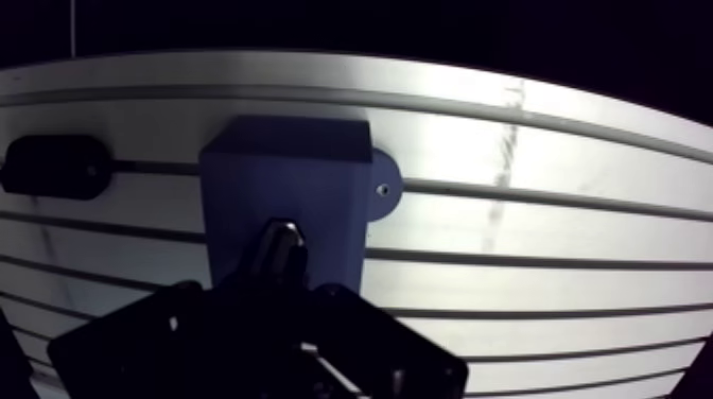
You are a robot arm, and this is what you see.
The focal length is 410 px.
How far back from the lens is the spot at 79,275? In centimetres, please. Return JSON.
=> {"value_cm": 28.7}
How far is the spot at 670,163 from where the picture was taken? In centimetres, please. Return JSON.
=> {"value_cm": 22.9}
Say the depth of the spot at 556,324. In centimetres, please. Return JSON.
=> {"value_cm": 29.5}
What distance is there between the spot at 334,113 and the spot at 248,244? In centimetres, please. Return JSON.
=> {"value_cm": 9.6}
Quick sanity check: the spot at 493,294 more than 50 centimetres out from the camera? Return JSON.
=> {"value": false}
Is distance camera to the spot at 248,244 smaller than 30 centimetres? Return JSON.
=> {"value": true}
